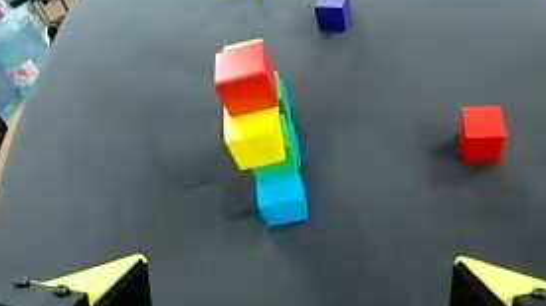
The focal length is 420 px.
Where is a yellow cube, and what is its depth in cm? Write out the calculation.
Position in the image: (254, 137)
Endpoints: (224, 140), (283, 136)
Size in the image = sqrt((283 - 224)^2 + (140 - 136)^2) = 59 px
True size ≈ 3.5 cm
Depth = focal length * true size / size in the image = 420 * 3.5 / 59 = 24.9 cm
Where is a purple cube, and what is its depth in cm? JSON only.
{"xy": [333, 2], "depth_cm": 42.0}
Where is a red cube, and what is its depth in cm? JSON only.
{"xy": [483, 131], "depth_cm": 28.0}
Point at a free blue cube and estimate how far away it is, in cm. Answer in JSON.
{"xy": [281, 192], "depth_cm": 28.0}
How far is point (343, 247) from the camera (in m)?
0.276
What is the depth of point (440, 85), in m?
0.358
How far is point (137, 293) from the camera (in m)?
0.102
